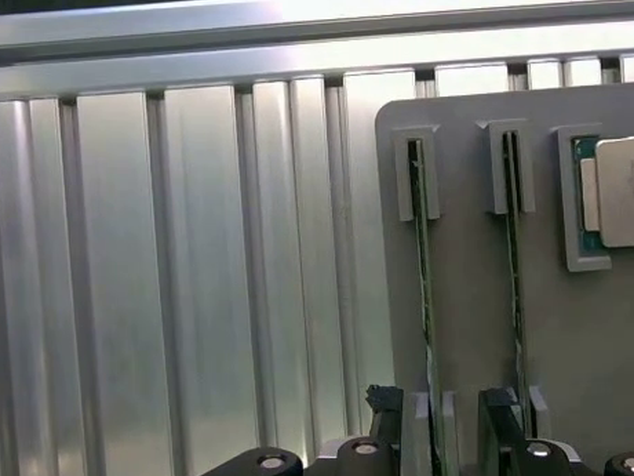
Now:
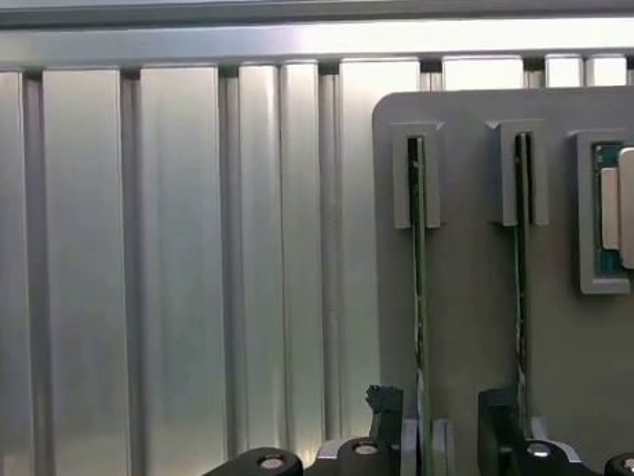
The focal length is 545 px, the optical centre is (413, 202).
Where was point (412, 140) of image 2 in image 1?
[412, 142]
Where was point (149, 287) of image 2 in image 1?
[181, 286]
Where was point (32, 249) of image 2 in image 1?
[74, 256]
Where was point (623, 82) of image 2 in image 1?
[598, 81]
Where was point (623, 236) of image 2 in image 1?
[603, 219]
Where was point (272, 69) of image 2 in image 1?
[282, 85]
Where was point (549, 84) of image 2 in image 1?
[531, 87]
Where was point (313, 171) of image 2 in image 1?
[324, 174]
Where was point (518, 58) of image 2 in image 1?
[503, 64]
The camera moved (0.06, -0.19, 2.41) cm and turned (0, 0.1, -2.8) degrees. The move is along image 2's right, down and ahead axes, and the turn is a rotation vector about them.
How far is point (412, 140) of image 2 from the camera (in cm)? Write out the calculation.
Same point in image 1: (412, 142)
Lens distortion: small
With the camera's turn undone = (412, 142) rotated by (0, -0.1, 2.8) degrees = (414, 142)
Shift in x = 414 − 412 = 2 px, too small to triangulate
Depth ≈ 18.1 cm
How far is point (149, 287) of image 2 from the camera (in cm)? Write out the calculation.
Same point in image 1: (181, 286)
Lens distortion: small
With the camera's turn undone = (181, 286) rotated by (0, -0.1, 2.8) degrees = (176, 275)
Shift in x = 176 − 149 = 27 px
Pixels from centre = 176 − 413 = -237 px
Depth = (focal length × move right − pixels from centre × move ahead) / shift = (545 × 0.06 − (-237) × 2.41) / 27 = (32.7 − (-571.17)) / 27 = 603.87 / 27 = 22.4 cm
